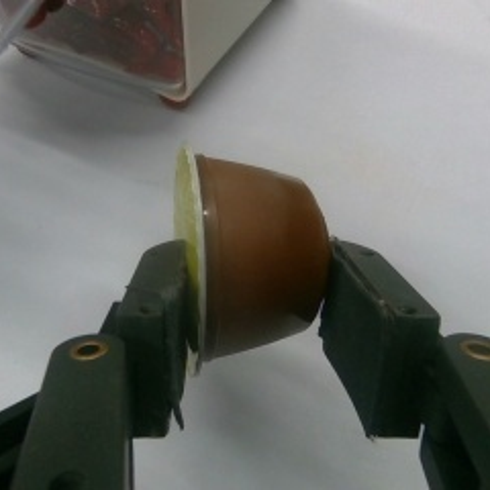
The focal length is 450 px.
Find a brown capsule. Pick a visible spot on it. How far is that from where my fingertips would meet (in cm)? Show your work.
Where the fingertips would meet: pixel (250, 270), depth ≈ 11.2 cm
Brown capsule: pixel (258, 268), depth ≈ 8.7 cm
Forward = object depth - fingertip depth = 8.7 - 11.2 = -2.5 cm
Right of the fingertips ≈ -0.1 cm
Down from the fingertips ≈ -0.2 cm
Distance = √(forward² + right² + down²) = √((-2.5)² + (-0.1)² + (-0.2)²) = 2.5 cm
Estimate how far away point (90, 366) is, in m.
0.064
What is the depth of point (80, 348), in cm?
6.8
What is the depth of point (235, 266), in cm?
8.5
